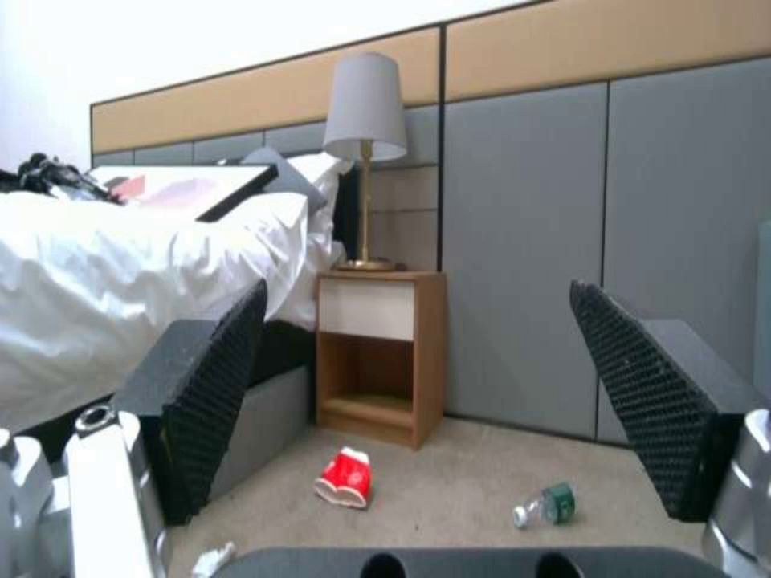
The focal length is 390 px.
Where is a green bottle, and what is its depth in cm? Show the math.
Location: (546, 506)
Edges: (513, 520), (575, 498)
Size in pixels = √((575 − 513)² + (520 − 498)²) = 66 px
True size ≈ 14.1 cm
Depth = focal length × true size ÷ size in pixels = 390 × 14.1 ÷ 66 = 83.3 cm
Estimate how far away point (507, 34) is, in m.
1.291
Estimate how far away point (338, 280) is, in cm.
125.2
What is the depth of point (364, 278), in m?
1.212
